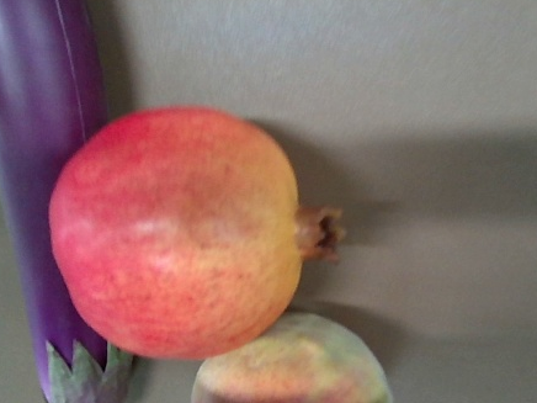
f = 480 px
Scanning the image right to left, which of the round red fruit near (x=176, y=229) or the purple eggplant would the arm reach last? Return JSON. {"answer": "the purple eggplant"}
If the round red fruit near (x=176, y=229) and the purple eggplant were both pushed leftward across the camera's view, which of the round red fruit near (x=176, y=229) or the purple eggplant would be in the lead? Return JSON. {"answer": "the purple eggplant"}
